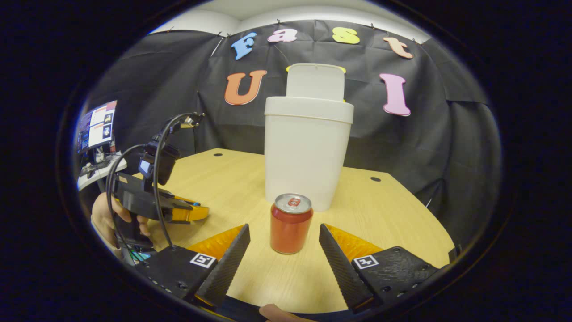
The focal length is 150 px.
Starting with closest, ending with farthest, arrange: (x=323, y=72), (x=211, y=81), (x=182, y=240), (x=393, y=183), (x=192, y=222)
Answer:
(x=182, y=240) < (x=192, y=222) < (x=323, y=72) < (x=393, y=183) < (x=211, y=81)

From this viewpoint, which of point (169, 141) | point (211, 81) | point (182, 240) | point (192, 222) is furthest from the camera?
point (211, 81)

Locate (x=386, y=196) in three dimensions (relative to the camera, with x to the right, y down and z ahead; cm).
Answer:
(35.9, 12.7, 41.9)

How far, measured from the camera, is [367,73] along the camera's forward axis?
54.8 cm

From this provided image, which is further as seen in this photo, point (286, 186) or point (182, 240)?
point (286, 186)

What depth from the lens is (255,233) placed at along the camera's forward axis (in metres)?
0.247

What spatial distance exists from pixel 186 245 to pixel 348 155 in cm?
78.6

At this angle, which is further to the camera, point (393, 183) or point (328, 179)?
point (393, 183)

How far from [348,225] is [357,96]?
2.295 feet

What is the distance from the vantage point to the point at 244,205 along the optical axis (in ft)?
1.111

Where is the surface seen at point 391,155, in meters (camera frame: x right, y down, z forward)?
(0.570, -0.065, 0.635)

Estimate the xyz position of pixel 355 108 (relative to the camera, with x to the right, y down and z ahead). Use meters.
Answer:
(0.355, -0.345, 0.633)

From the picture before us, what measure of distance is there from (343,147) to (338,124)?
0.055 meters

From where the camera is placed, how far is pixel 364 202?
0.389m

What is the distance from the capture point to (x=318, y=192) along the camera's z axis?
325 mm

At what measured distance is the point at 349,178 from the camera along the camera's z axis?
579 mm

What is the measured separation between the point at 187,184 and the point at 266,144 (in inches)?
12.65

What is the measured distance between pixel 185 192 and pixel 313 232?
0.378m

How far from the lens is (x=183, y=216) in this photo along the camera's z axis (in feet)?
0.590

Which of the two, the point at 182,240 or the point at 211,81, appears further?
the point at 211,81

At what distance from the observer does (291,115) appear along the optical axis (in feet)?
0.892

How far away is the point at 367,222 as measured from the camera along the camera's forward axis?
0.292m

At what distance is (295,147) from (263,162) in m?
0.427
